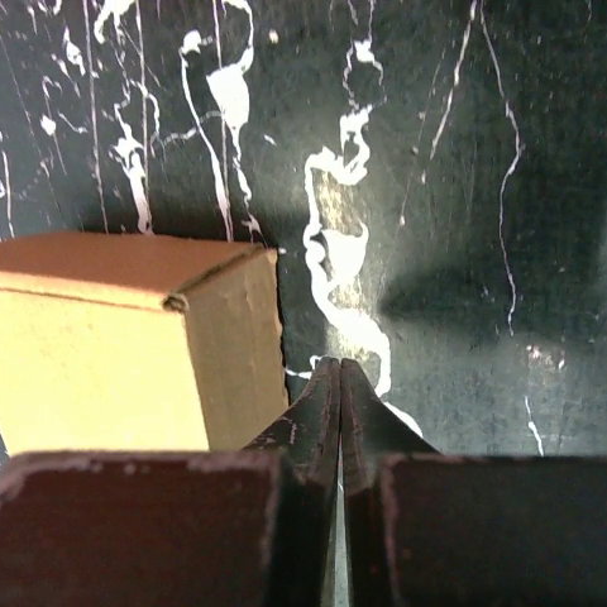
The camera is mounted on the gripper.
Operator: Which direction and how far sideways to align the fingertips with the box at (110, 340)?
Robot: 0.07 m to the left.
